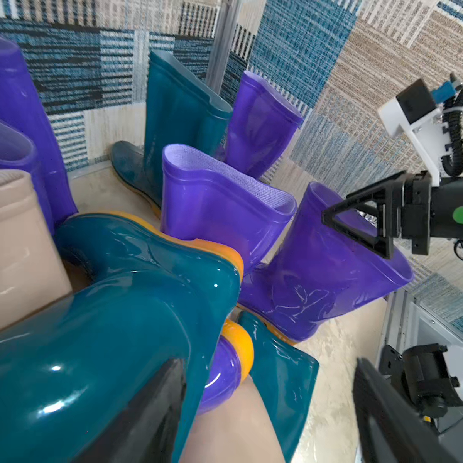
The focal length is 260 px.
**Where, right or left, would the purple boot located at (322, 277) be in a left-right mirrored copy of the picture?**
left

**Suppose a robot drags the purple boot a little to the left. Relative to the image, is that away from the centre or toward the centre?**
toward the centre

